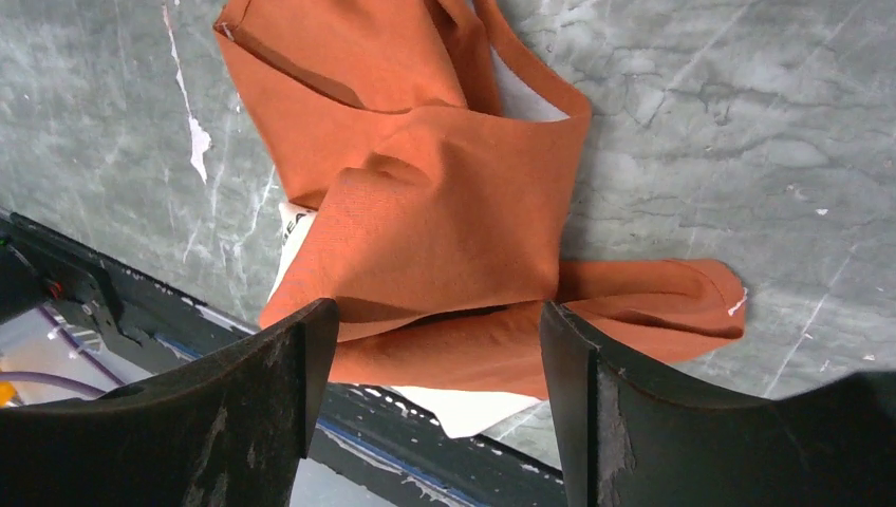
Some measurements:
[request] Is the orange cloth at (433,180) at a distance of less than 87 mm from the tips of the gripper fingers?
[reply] Yes
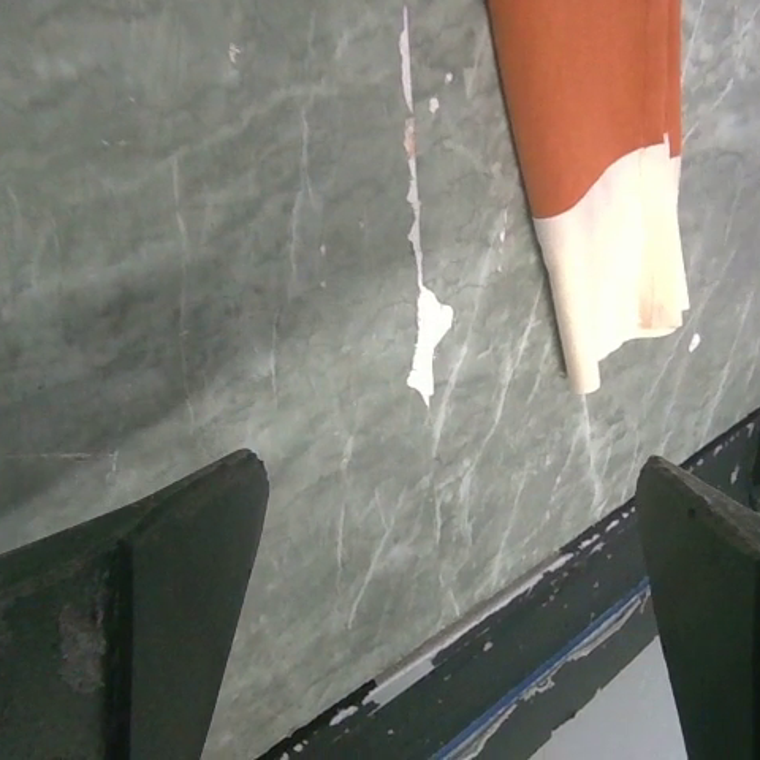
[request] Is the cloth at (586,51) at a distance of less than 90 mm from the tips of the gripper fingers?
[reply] No
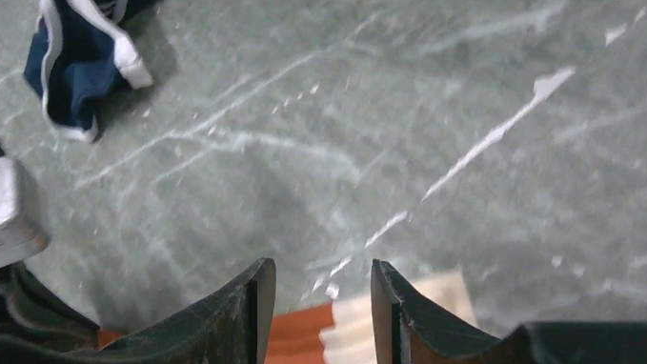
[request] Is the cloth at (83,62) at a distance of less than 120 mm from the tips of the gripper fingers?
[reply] No
